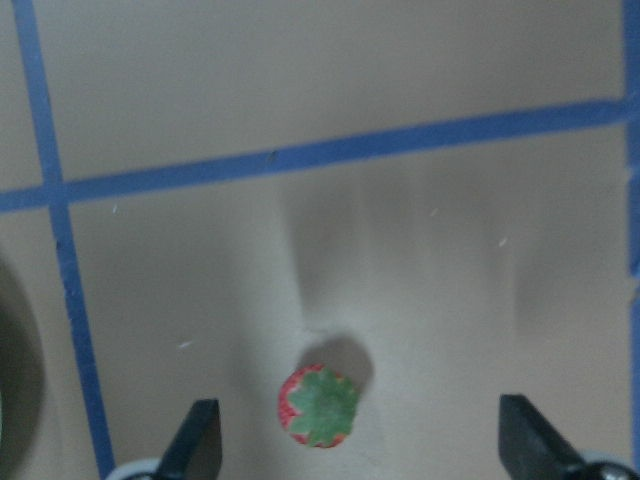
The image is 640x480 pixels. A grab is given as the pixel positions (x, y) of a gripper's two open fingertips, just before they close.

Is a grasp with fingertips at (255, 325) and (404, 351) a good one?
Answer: No

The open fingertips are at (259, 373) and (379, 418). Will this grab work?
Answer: Yes

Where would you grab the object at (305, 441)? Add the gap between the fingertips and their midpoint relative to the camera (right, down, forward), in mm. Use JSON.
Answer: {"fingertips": [[248, 380], [392, 411]], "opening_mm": 61, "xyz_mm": [-1, 64, 193]}

